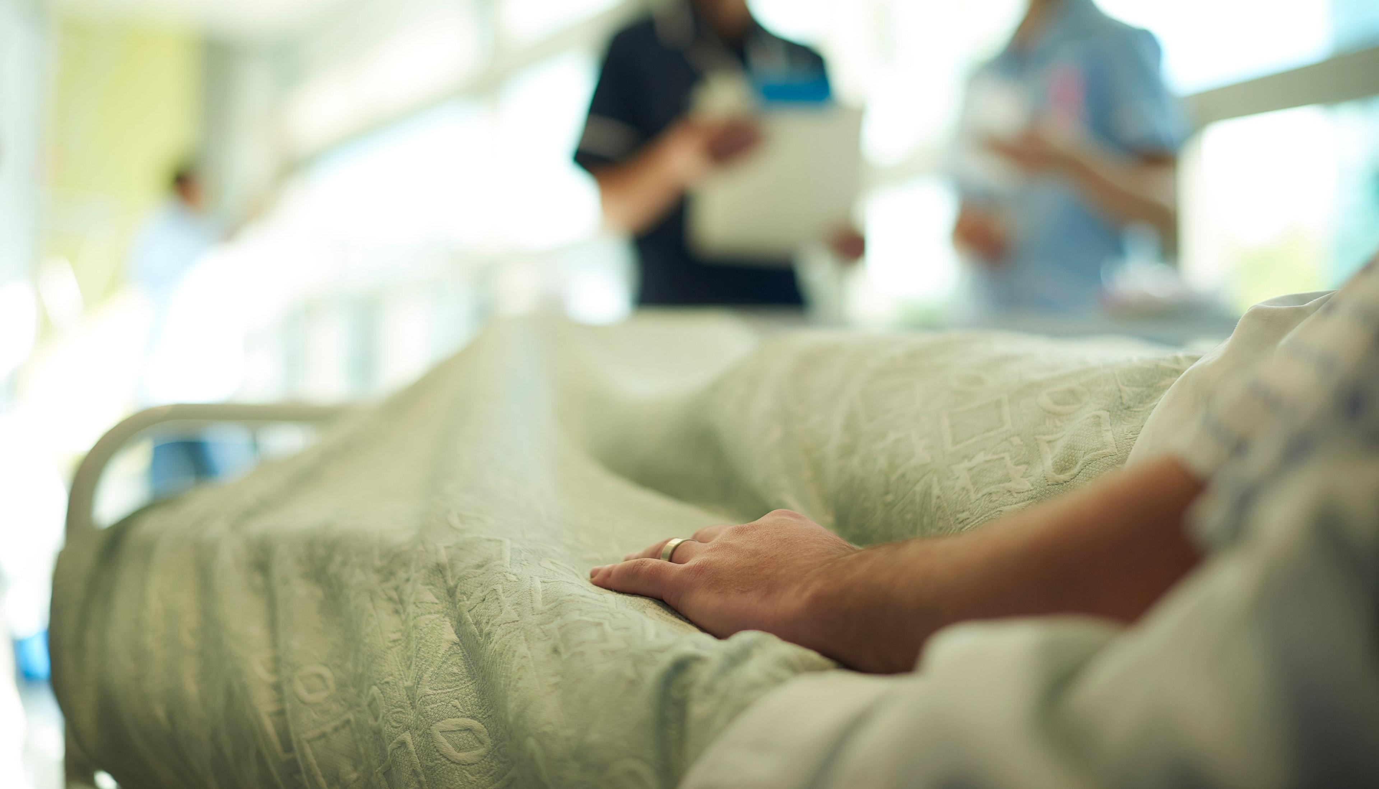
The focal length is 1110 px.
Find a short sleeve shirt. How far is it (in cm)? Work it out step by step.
Pixel: (650, 111)
Opposite edges: (666, 11), (705, 301)
Apparent span = sqrt((705 - 666)**2 + (301 - 11)**2) = 293 px
Real span ~ 49.7 cm
Distance = focal length * real span / apparent span = 1110 * 49.7 / 293 = 188.3 cm
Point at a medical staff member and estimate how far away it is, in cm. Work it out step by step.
Pixel: (159, 290)
Opposite edges: (175, 171), (184, 488)
Apparent span = sqrt((184 - 175)**2 + (488 - 171)**2) = 317 px
Real span ~ 111.0 cm
Distance = focal length * real span / apparent span = 1110 * 111.0 / 317 = 388.7 cm
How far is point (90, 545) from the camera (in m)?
1.165
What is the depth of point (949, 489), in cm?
87.3
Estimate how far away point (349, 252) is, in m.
5.093
